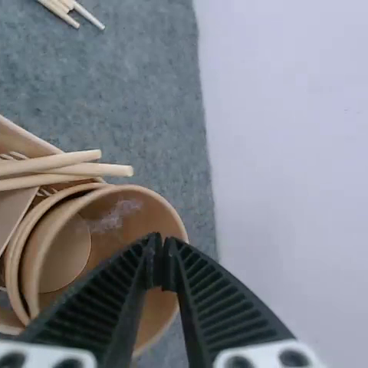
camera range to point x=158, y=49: 0.421 meters
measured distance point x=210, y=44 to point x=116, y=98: 0.173 meters
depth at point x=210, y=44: 0.467 meters
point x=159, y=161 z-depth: 0.419 meters
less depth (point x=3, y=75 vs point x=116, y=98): point x=3, y=75
